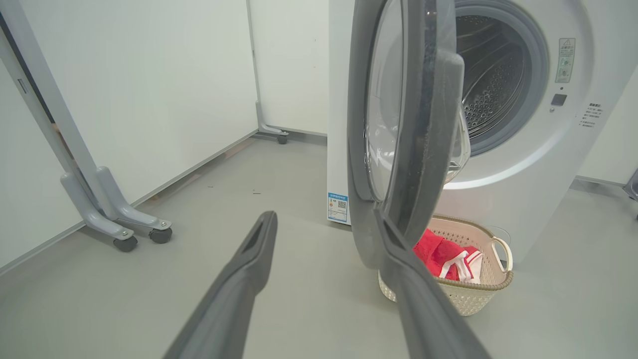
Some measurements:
How much farther than the wheeled panel stand at (92,214) is point (237,160) from the camera? (in cm) Just the number.
Answer:
40.5
How far away does point (90,111) sit from the point where this was shot? (in cm) Just the number.
Answer:
66.4
Checking: how far is point (315,223) from my camera right now? (in cm) Just the number.
Answer:
80.5
Guess how far point (104,91) is from the lens. (in cm) Just the number.
Answer:
68.1
